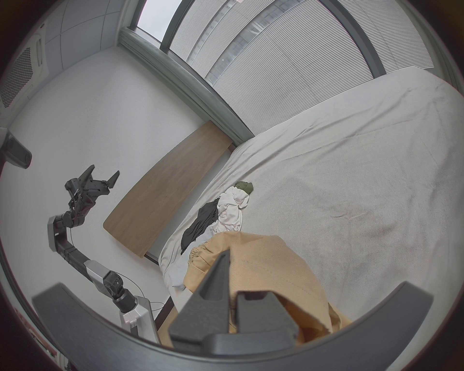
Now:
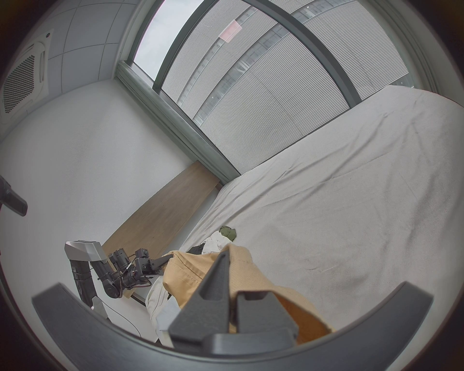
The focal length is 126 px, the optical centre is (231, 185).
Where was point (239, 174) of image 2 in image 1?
[253, 135]
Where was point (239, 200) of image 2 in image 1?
[255, 157]
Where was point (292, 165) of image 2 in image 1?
[312, 124]
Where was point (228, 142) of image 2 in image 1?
[243, 101]
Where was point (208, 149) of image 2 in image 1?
[221, 108]
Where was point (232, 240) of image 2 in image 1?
[248, 193]
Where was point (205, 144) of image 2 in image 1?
[218, 102]
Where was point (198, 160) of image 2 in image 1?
[210, 120]
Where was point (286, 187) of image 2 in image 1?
[307, 143]
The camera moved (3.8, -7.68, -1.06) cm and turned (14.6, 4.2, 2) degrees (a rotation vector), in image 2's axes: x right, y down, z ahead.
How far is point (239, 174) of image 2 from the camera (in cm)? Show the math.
Match in image 1: (253, 135)
Lens distortion: small
Corrected for the turn = (253, 135) rotated by (-14.6, -4.2, -2) degrees = (241, 169)
Disparity in y = 169 - 174 = -5 px, too small to triangulate
Depth by eye ≈ 148.5 cm
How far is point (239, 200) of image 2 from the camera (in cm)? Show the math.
Match in image 1: (255, 157)
Lens distortion: small
Corrected for the turn = (255, 157) rotated by (-14.6, -4.2, -2) degrees = (245, 189)
Disparity in y = 189 - 200 = -11 px
Pixels from centre = 189 - 185 = 4 px
Depth = (focal length · move down - pixels from centre · move ahead) / disparity = (126 · (-7.68) - 4 · (-1.06)) / (-11) = (-967.68 - (-4.24)) / (-11) = -963.44 / (-11) = 87.6 cm
